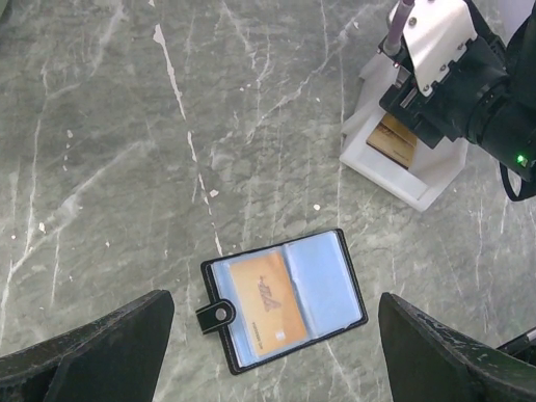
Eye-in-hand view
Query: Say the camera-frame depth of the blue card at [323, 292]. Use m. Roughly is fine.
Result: 0.40
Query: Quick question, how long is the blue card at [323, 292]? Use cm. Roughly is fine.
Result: 9
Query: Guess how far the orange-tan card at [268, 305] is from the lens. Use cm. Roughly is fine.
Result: 37
